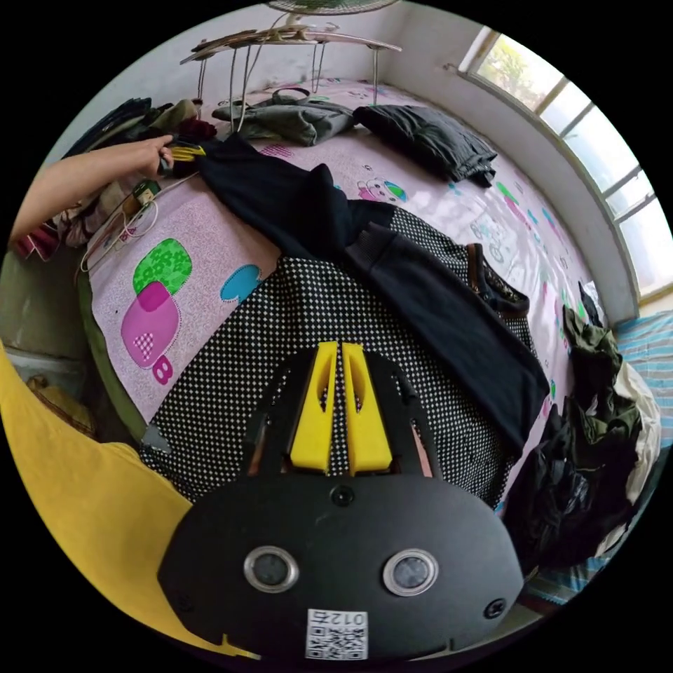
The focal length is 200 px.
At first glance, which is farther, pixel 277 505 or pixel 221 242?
pixel 221 242

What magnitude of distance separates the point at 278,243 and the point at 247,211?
0.332 feet

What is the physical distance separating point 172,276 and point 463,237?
613 mm

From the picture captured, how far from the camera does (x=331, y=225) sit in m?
0.27

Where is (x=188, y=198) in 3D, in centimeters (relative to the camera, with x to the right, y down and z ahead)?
(-30.9, -29.8, 26.8)

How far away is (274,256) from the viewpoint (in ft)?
0.92

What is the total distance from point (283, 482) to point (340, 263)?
276 millimetres

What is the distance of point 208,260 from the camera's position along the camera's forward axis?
10.25 inches

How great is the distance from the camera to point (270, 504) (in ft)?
0.14

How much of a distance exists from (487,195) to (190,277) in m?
0.94

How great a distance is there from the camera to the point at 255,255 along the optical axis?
276 mm

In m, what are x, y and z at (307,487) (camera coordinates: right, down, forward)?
(-0.009, 0.040, 0.047)

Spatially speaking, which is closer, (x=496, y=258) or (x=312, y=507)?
(x=312, y=507)

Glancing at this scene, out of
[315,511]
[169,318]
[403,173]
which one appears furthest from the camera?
[403,173]

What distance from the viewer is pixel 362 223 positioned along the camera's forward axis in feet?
0.99

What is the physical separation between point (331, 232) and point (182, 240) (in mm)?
264

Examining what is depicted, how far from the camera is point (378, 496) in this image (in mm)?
45

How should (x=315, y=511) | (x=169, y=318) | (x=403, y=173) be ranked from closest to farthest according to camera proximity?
1. (x=315, y=511)
2. (x=169, y=318)
3. (x=403, y=173)

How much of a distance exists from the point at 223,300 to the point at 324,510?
0.29 metres

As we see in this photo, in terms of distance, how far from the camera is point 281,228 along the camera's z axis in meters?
0.28

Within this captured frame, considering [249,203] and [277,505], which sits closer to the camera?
[277,505]

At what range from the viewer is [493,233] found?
1.431ft

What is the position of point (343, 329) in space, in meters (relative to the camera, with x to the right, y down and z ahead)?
(0.004, -0.018, 0.246)
